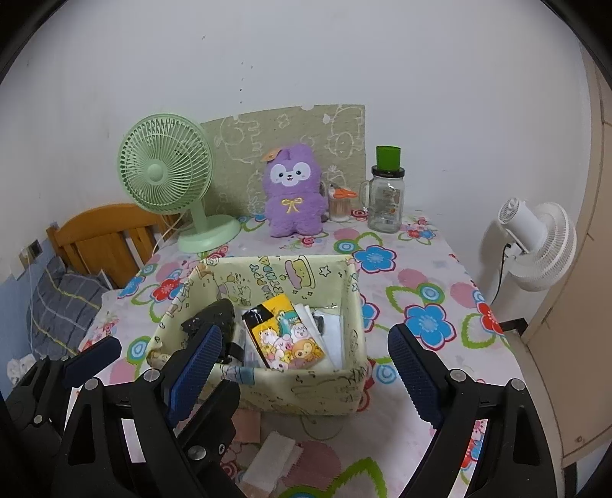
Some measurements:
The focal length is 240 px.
**Planning a pinch grasp on the purple plush toy at [292, 193]: how wide is it, in metres? Roughly is fine.**
0.12 metres

**Depth-wise, the green desk fan at [168, 168] or the pale yellow fabric box at [306, 390]: which comes first?**
The pale yellow fabric box

**How far do you reckon the purple plush toy at [292, 193] is from the yellow cartoon tissue pack at [287, 333], in metres? Roughly is fine.**
0.35 metres

**Is the purple plush toy at [292, 193] or is the yellow cartoon tissue pack at [287, 333] the farther one from the camera?**
The purple plush toy

**how far the green desk fan at [168, 168] from the pale yellow fabric box at [306, 390]
Use metres. Roughly is fine.**
0.42 metres

